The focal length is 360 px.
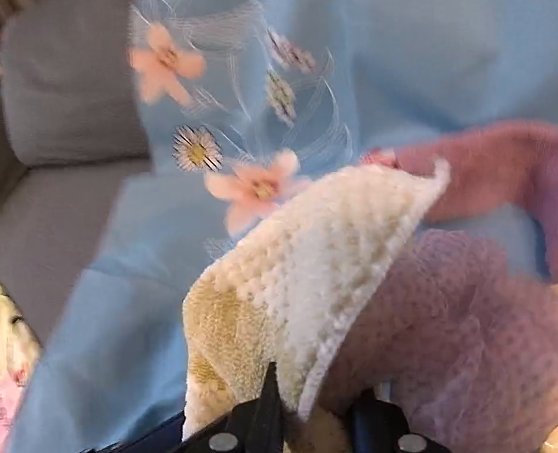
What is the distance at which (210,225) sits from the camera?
0.346m

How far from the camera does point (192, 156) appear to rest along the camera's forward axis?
1.312 ft

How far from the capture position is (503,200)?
0.232 m

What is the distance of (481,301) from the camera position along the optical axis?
0.125 m

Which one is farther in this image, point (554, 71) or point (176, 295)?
point (176, 295)

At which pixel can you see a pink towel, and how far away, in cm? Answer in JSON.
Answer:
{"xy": [553, 175], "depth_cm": 18.3}

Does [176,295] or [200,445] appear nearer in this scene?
[200,445]

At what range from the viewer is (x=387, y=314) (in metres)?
0.111

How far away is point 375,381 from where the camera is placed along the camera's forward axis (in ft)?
0.338

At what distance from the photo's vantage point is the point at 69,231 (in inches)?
16.39

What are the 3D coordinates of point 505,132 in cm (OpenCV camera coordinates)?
(14.0, -6.6, 19.2)

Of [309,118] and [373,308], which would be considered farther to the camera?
[309,118]

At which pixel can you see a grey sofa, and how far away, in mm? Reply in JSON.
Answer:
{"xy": [71, 94], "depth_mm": 435}

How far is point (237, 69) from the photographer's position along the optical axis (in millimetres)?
334

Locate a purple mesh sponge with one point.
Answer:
(483, 323)

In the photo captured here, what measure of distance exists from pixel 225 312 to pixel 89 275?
250 mm

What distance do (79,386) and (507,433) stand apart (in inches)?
11.80

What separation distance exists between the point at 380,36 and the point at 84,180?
0.449 m

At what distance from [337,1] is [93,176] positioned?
412 mm

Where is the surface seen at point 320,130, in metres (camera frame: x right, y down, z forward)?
(0.039, -0.096, 0.348)
